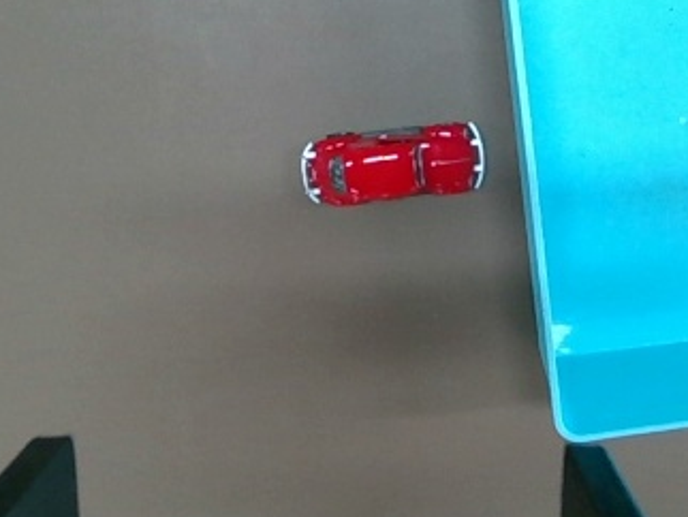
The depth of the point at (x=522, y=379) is 57.4cm.
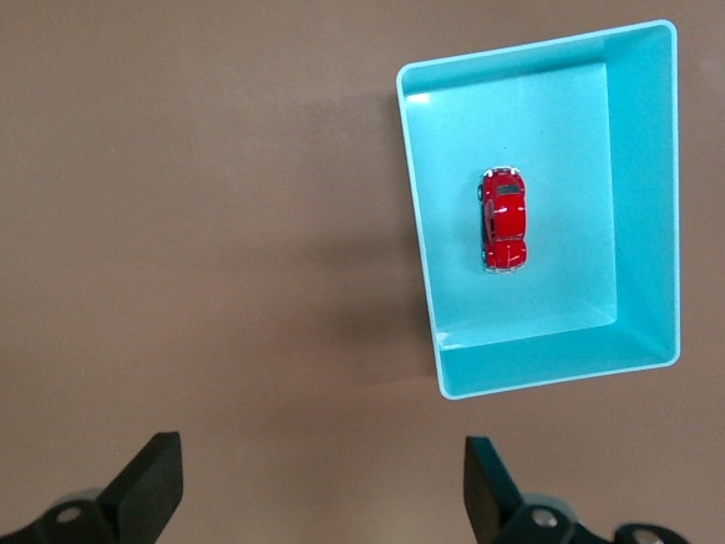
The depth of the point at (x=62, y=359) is 57.3cm.
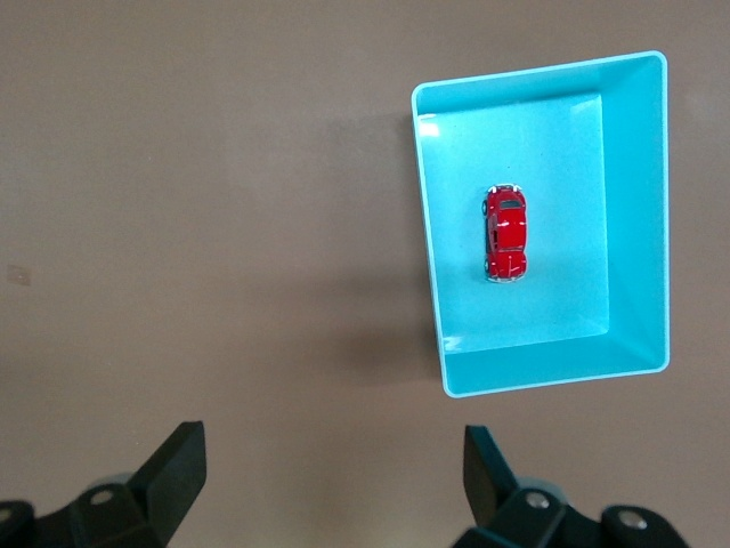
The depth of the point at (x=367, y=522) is 61.1cm.
